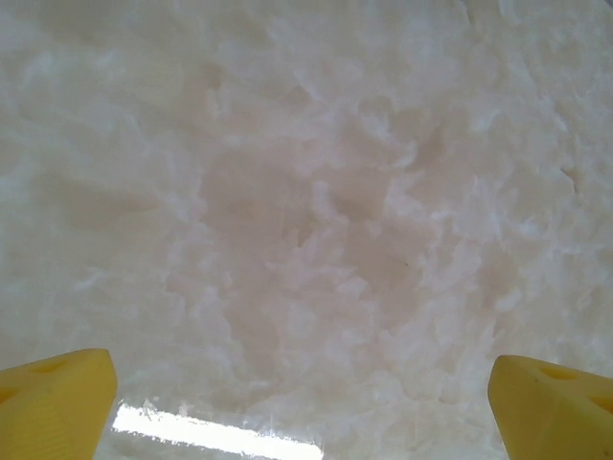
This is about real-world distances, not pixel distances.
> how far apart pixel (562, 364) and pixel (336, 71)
Close to 30.8 centimeters.
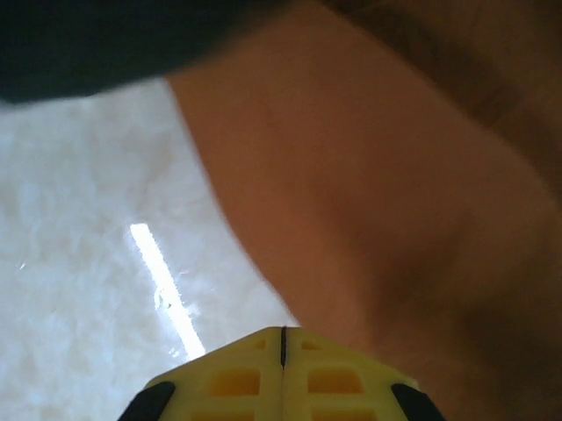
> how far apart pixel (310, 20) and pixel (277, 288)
Close to 15.2 centimeters.
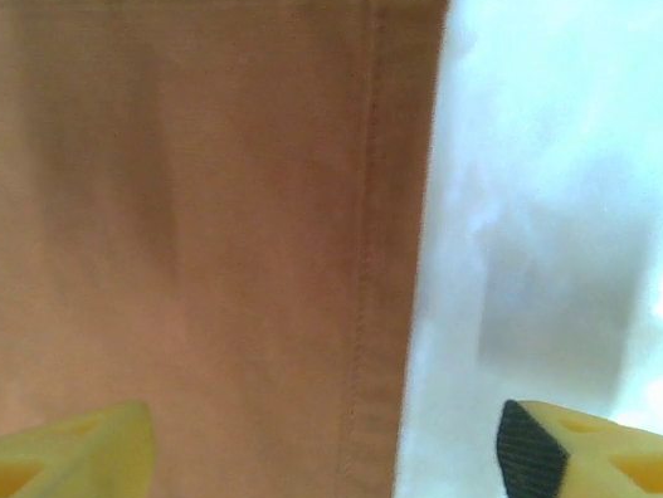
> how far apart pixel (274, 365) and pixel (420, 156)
Close to 6.2 centimeters.
